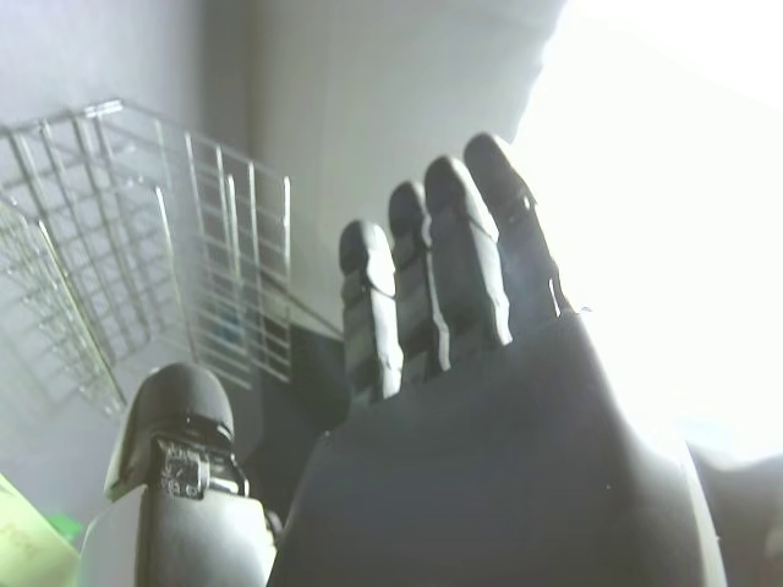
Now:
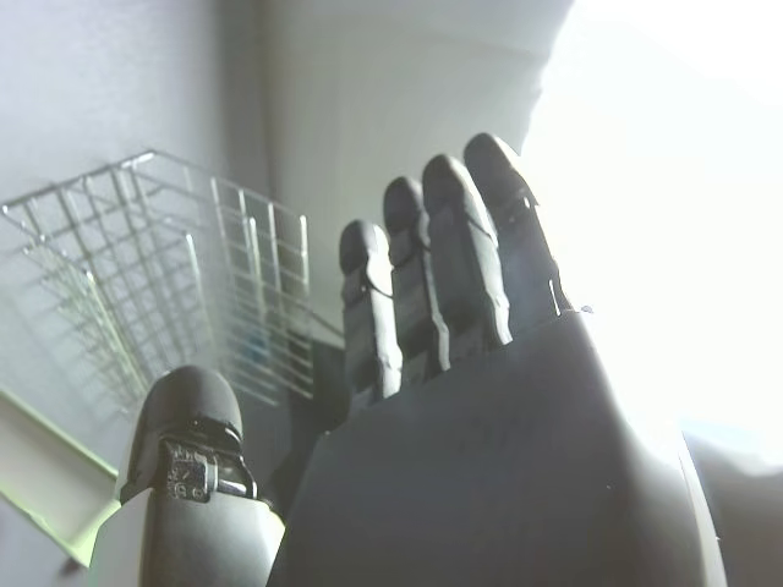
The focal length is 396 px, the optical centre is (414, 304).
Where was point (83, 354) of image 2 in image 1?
[37, 324]
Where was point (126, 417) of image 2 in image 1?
[84, 397]
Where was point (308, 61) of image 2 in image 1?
[297, 18]
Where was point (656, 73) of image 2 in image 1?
[659, 55]
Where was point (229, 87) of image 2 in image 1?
[209, 38]
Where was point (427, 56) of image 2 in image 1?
[425, 20]
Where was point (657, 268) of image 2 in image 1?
[644, 257]
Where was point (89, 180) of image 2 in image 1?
[48, 128]
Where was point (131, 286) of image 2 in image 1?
[92, 252]
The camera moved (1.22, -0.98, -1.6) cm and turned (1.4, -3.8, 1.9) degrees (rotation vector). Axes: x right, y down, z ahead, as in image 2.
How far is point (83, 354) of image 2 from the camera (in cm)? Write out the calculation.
Same point in image 1: (37, 324)
Lens distortion: small
Corrected for the turn = (37, 324) rotated by (-1.4, 3.8, -1.9) degrees = (84, 344)
Disparity in y = 344 - 354 = -10 px
Pixels from centre = 344 - 304 = 40 px
Depth = (focal length * move down - pixels from centre * move ahead) / disparity = (396 * (-0.98) - 40 * (-1.6)) / (-10) = (-388.08 - (-64)) / (-10) = -324.08 / (-10) = 32.4 cm
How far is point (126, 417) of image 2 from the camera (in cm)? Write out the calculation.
Same point in image 1: (84, 397)
Lens distortion: small
Corrected for the turn = (84, 397) rotated by (-1.4, 3.8, -1.9) degrees = (128, 412)
Disparity in y = 412 - 417 = -5 px, too small to triangulate
Depth ≈ 40.1 cm
